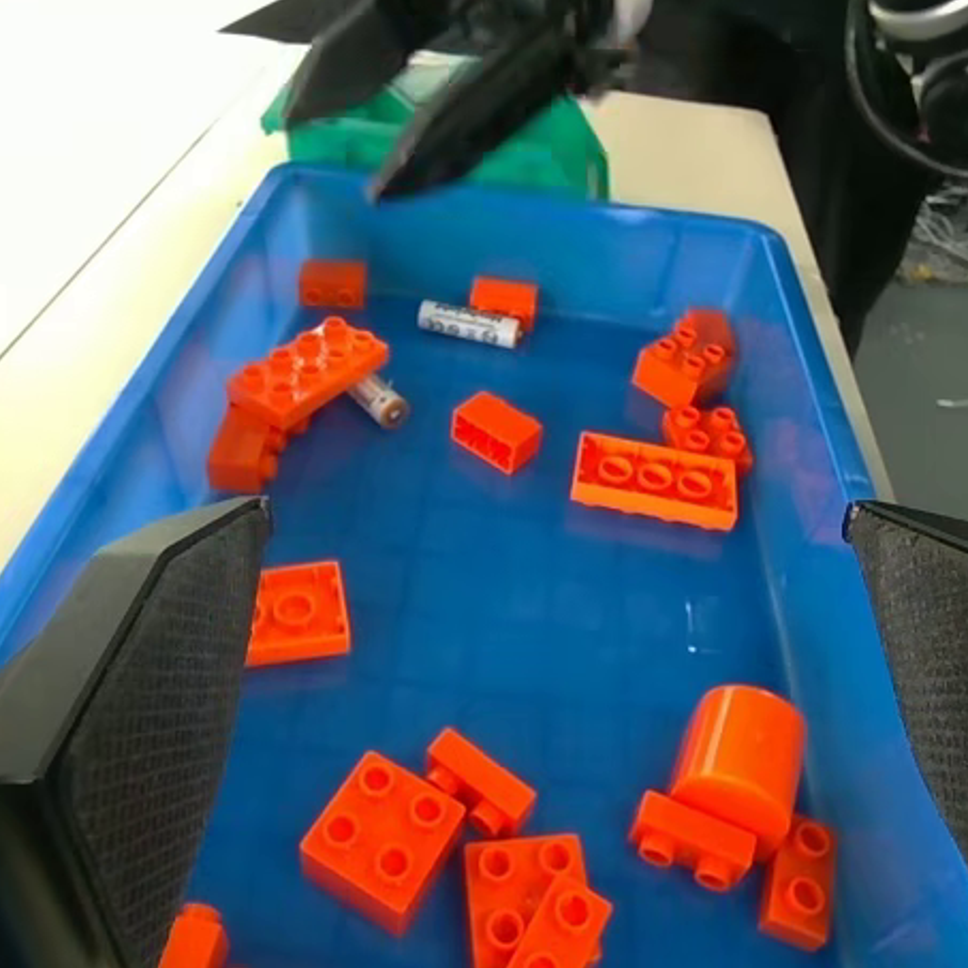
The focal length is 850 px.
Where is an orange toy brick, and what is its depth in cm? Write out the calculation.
Pixel: (381, 842)
Opposite edges: (344, 900), (420, 779)
Apparent size = sqrt((420 - 344)^2 + (900 - 779)^2) = 143 px
Real size ≈ 3.4 cm
Depth = focal length * real size / apparent size = 850 * 3.4 / 143 = 20.2 cm
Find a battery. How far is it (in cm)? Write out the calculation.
Pixel: (443, 319)
Opposite edges: (420, 314), (521, 335)
Apparent size = sqrt((521 - 420)^2 + (335 - 314)^2) = 103 px
Real size ≈ 4.6 cm
Depth = focal length * real size / apparent size = 850 * 4.6 / 103 = 38.0 cm
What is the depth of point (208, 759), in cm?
8.0
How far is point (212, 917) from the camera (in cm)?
20.2
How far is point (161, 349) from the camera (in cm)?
27.8
